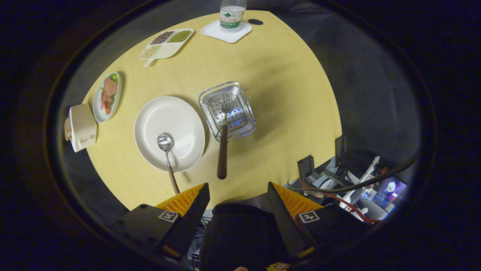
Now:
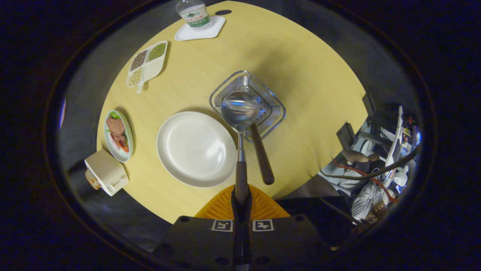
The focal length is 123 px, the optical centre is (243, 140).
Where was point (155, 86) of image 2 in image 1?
[161, 66]
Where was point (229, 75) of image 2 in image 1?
[225, 81]
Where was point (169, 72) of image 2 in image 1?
[179, 58]
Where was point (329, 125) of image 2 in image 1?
[293, 152]
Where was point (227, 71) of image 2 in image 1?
[225, 77]
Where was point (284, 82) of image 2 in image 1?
[267, 102]
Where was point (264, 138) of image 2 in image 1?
[230, 142]
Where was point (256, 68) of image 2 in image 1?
[249, 84]
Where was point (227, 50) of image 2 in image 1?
[236, 59]
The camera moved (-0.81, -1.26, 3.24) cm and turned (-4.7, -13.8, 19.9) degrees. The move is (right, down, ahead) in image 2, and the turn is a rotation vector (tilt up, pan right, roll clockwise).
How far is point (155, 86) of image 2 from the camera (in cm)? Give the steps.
Same point in image 1: (161, 66)
Lens distortion: too large to triangulate
Depth by eye ≈ 24.2 cm
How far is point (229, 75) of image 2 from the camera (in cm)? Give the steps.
Same point in image 1: (225, 81)
Lens distortion: too large to triangulate
Depth by eye ≈ 24.0 cm
